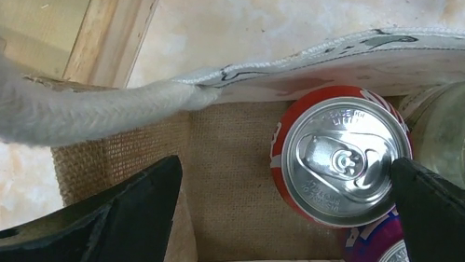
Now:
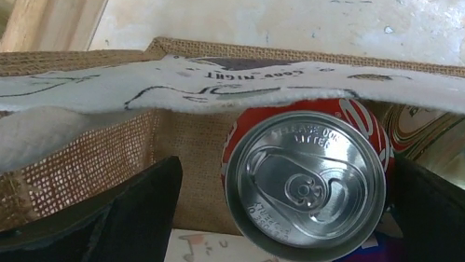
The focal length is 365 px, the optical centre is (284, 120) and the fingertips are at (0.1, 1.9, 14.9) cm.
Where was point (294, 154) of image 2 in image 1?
[334, 134]
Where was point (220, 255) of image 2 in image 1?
out of view
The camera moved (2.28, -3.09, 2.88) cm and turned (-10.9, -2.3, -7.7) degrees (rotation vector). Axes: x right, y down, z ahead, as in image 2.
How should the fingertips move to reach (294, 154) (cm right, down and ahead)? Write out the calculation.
In image 1: (334, 134)
Lens distortion: small
With the camera's turn undone = (334, 134) rotated by (10.9, 2.3, 7.7) degrees = (352, 72)
Shift in y = 72 - 154 = -82 px
Pixels from centre = 72 - 120 = -48 px
Depth = (focal length × move down - pixels from centre × move ahead) / shift = (365 × (-3.09) - (-48) × 2.88) / (-82) = (-1127.85 - (-138.24)) / (-82) = -989.61 / (-82) = 12.1 cm
Right of the camera = (x - centre x) × depth / focal length = (294 - 284) × 12.1 / 365 = 0.3 cm
Down from the camera = (y - centre y) × depth / focal length = (154 - 120) × 12.1 / 365 = 1.1 cm
Offset = (right, down, depth) - fingertips = (0.3, 1.1, 12.1) - (0.1, 1.9, 14.9) = (0.2, -0.8, -2.8) cm
Between the fingers? no
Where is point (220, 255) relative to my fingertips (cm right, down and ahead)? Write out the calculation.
In image 1: out of view, so can't triangulate
Depth ≈ 22.8 cm
Right of the camera = (x - centre x) × depth / focal length = (220 - 284) × 22.8 / 365 = -4.0 cm
Down from the camera = (y - centre y) × depth / focal length = (255 - 120) × 22.8 / 365 = 8.4 cm
Offset = (right, down, depth) - fingertips = (-4.0, 8.4, 22.8) - (0.1, 1.9, 14.9) = (-4.1, 6.5, 7.9) cm
Between the fingers? no
